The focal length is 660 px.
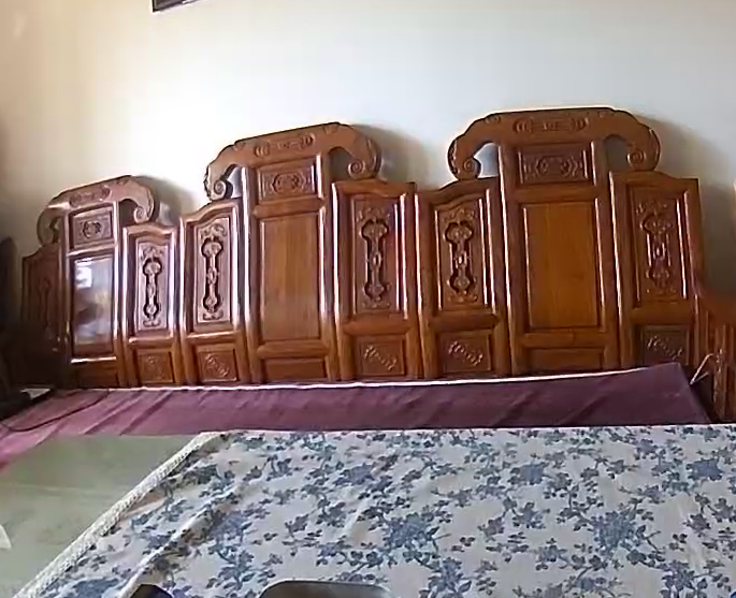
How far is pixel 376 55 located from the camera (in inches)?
67.56

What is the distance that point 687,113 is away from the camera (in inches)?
58.75

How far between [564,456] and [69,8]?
212.6 cm

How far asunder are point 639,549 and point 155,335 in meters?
1.624

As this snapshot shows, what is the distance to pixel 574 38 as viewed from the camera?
1.552 meters

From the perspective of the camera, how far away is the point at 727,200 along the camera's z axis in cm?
149.0

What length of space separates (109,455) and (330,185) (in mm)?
954

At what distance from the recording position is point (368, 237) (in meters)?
1.725

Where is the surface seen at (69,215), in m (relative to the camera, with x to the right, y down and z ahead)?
(-1.003, -0.310, 2.061)

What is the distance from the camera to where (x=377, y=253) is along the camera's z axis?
1.715 metres

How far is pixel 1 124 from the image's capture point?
2139 mm

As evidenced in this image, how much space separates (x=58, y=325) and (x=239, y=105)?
0.935 metres

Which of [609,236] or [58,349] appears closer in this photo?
[609,236]

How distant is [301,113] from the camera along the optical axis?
1805 mm

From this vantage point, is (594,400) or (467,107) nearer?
(594,400)

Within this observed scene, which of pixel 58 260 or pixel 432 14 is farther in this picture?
pixel 58 260

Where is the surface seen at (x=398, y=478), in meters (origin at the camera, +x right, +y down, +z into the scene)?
(0.038, 0.235, 0.849)
